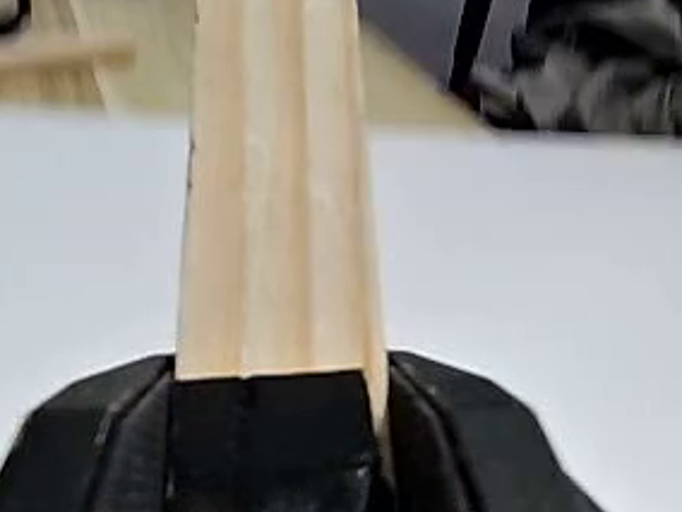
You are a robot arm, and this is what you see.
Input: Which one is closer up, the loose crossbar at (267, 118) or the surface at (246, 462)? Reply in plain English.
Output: The surface at (246, 462) is nearer.
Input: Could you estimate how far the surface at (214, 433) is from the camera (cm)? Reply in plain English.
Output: Roughly 8.8 centimeters from the viewpoint.
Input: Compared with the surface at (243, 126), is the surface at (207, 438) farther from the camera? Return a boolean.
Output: false
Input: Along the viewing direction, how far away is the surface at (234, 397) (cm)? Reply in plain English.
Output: Close to 9.1 centimeters.
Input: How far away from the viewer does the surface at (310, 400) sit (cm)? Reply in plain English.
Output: The camera is 9.1 centimeters from the surface at (310, 400).
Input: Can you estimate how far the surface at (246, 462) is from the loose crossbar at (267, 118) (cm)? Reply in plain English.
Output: Estimated: 6.1 centimeters.
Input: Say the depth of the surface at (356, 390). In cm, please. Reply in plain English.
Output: 9.3 centimeters from the camera.
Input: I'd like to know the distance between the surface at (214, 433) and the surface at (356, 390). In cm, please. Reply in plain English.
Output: roughly 1.9 centimeters
